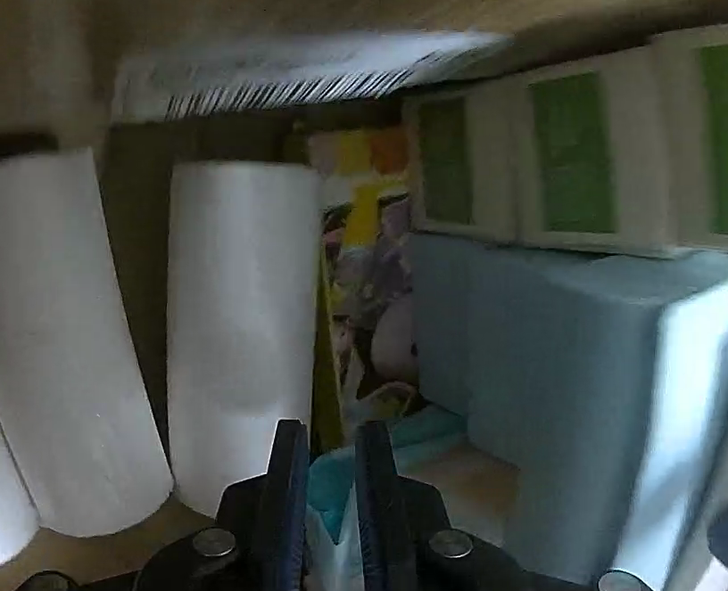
The spot at (559, 443) — depth? (Unit: centimeters)
Answer: 11.3 cm
Are the camera and the soft pale-blue packet at (335, 561) separated by more than 32 cm?
Answer: Nope
Which is the closer of the two, the white roll at (239, 329) or the spot at (557, 345)?
Answer: The spot at (557, 345)
Could you work out the distance between the soft pale-blue packet at (335, 561) and the white roll at (239, 329)? (Unit: centimeters)
Answer: 7.1 cm
how far apart the spot at (559, 443) and the spot at (442, 102)
(Unit: centimeters)
Answer: 10.4 cm
checking depth order, the spot at (538, 29) or the spot at (49, 285) nearer the camera?
Answer: The spot at (538, 29)
The spot at (424, 310) — depth? (Unit: centimeters)
Answer: 19.1 cm
